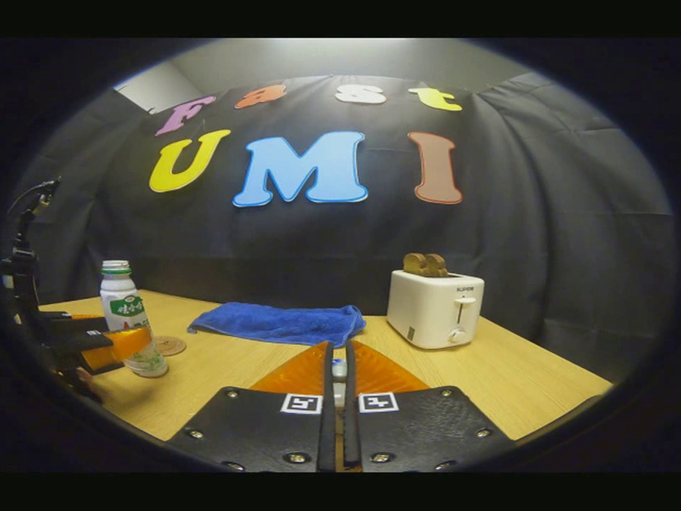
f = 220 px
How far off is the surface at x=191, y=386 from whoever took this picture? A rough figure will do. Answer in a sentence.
The distance from the camera to the surface at x=191, y=386 is 6 inches.
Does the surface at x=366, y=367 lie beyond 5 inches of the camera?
no
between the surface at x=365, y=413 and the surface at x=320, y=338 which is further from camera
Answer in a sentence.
Seen from the camera, of the surface at x=365, y=413 and the surface at x=320, y=338 the further one is the surface at x=320, y=338.
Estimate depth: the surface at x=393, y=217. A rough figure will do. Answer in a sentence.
The surface at x=393, y=217 is at a depth of 20 inches.
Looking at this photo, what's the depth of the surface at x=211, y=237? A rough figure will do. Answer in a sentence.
The surface at x=211, y=237 has a depth from the camera of 21 inches.
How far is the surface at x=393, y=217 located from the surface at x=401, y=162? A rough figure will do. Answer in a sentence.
Measured point to point, the surface at x=393, y=217 and the surface at x=401, y=162 are 7 inches apart.
